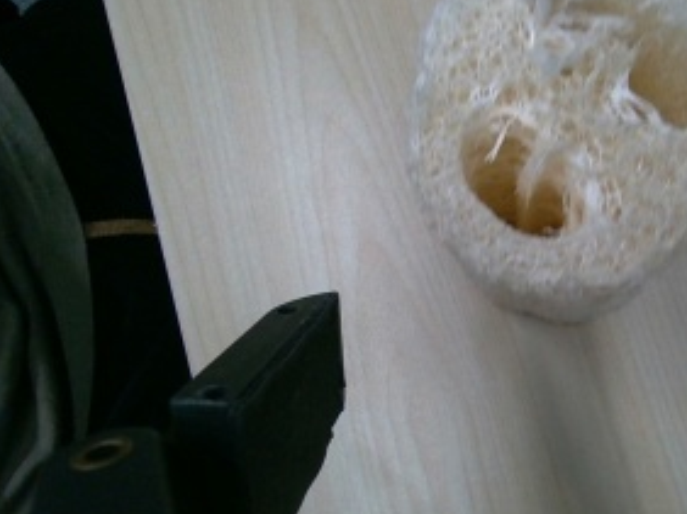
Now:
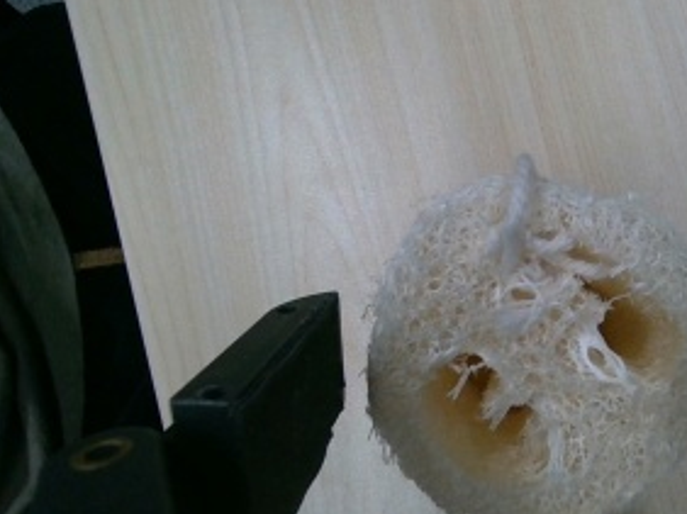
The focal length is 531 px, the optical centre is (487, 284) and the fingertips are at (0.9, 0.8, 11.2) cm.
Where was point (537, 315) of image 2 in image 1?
[571, 54]
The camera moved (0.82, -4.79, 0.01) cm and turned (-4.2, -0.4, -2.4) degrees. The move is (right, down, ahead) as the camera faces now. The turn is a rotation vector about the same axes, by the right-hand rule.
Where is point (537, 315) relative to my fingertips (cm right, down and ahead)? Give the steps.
Match in image 1: (571, 54)
Lens distortion: small
With the camera's turn undone = (571, 54) rotated by (4.2, 0.4, 2.4) degrees = (589, 10)
Parallax in y = 10 − 315 = -305 px
Pixels from centre = 10 − 284 = -274 px
Depth = (focal length × move down − pixels from centre × move ahead) ÷ parallax = (531 × (-4.79) − (-274) × 0.01) ÷ (-305) = (-2543.49 − (-2.74)) ÷ (-305) = -2540.75 ÷ (-305) = 8.3 cm
Right of the camera = (x − centre x) × depth ÷ focal length = (537 − 487) × 8.3 ÷ 531 = 0.8 cm
Down from the camera = (y − centre y) × depth ÷ focal length = (315 − 284) × 8.3 ÷ 531 = 0.5 cm
From the fingertips = (right, down, depth) − fingertips = (0.8, 0.5, 8.3) − (0.9, 0.8, 11.2) = (-0.1, -0.3, -2.9) cm
Would closing now pinch that exact spot? maybe
